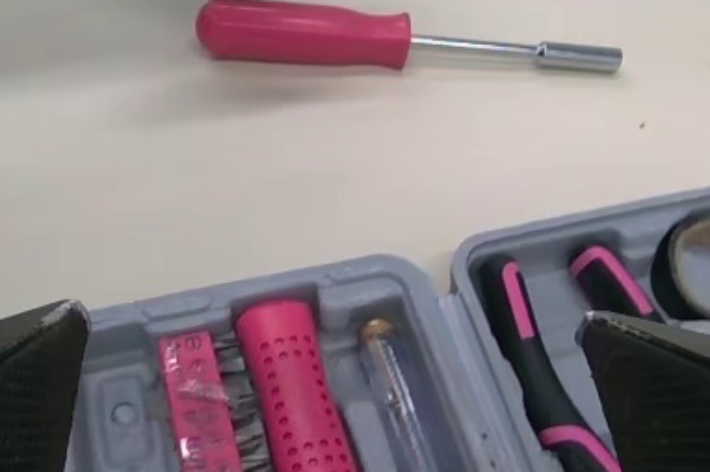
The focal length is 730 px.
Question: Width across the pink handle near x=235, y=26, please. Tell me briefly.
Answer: Around 2.2 cm across.

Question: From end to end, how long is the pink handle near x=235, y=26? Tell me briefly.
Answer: My estimate is 8.6 cm.

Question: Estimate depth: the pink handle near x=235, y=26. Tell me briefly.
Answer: It's 29.1 cm away.

